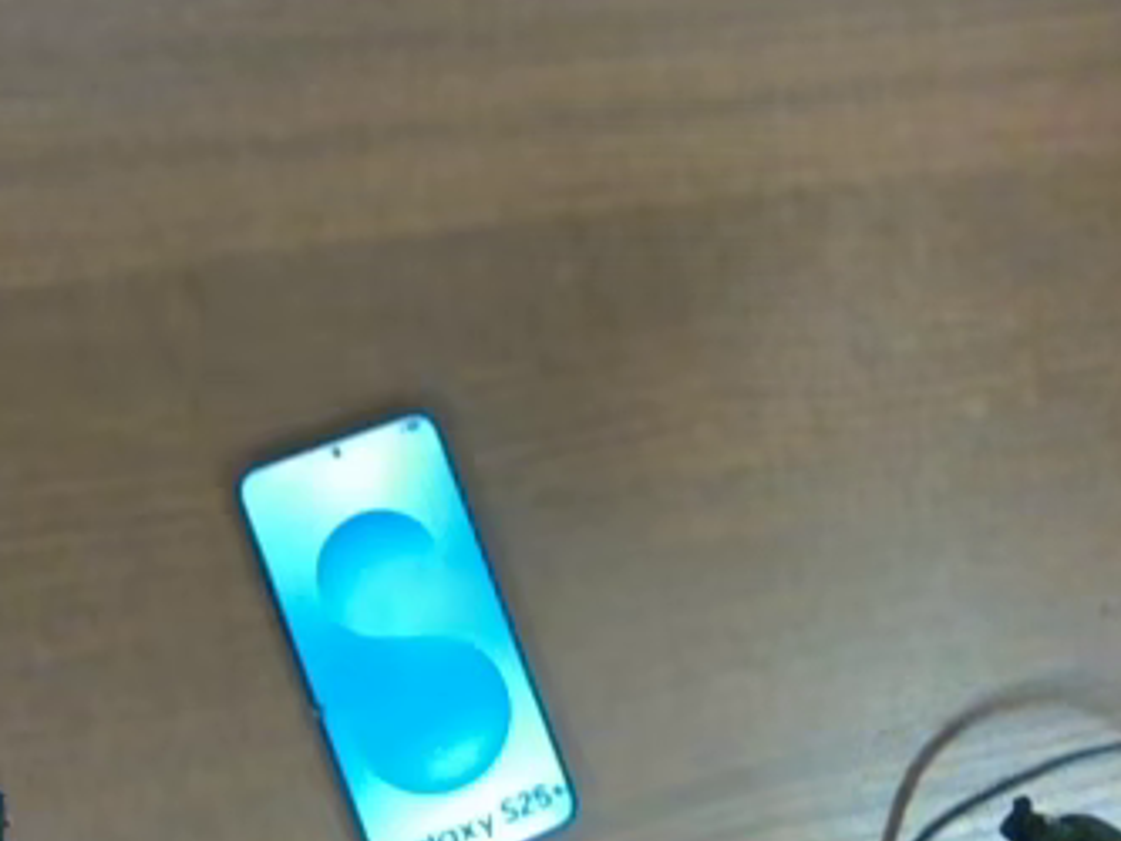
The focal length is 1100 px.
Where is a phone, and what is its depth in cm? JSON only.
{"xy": [398, 624], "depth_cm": 38.5}
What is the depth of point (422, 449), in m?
0.391
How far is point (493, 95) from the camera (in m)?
0.420
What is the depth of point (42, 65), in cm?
38.4
